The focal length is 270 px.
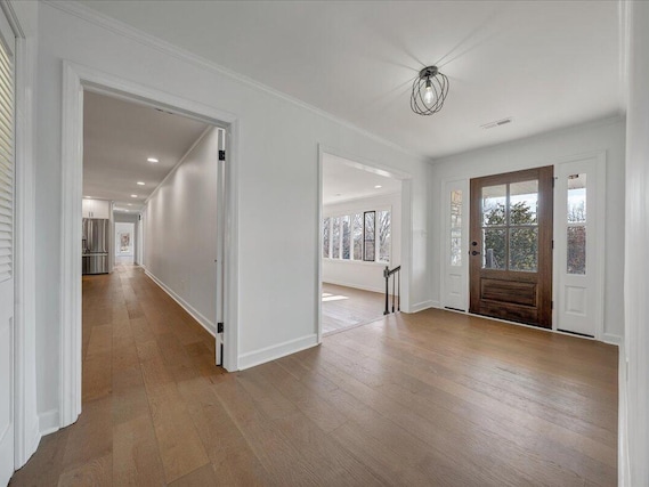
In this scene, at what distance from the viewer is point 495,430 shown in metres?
1.70

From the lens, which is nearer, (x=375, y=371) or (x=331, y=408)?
(x=331, y=408)

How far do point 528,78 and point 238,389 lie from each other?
3.53 metres

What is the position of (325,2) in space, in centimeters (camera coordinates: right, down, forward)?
(0, -145, 164)

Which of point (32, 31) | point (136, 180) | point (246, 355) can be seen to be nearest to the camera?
point (32, 31)

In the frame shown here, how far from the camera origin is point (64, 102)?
4.94 ft

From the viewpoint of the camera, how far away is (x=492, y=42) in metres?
2.00

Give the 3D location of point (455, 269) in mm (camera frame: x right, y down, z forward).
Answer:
(2112, 431, 4538)

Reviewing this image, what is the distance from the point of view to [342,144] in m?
3.24

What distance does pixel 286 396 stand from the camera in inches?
77.2

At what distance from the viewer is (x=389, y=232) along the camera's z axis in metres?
6.89

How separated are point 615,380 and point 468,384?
4.12 ft

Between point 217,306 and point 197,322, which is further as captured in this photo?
point 197,322

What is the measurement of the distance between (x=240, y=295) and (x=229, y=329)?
29cm

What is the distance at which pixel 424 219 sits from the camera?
472 cm

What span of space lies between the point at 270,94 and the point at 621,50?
106 inches

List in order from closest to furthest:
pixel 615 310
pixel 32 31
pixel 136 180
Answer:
pixel 32 31, pixel 615 310, pixel 136 180

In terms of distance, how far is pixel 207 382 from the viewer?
210 cm

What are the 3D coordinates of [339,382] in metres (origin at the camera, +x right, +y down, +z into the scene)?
(0.11, 1.13, 2.19)

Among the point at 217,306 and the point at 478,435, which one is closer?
the point at 478,435

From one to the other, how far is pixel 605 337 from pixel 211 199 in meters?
4.92

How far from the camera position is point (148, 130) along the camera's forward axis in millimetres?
3348

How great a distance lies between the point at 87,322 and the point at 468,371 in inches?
179
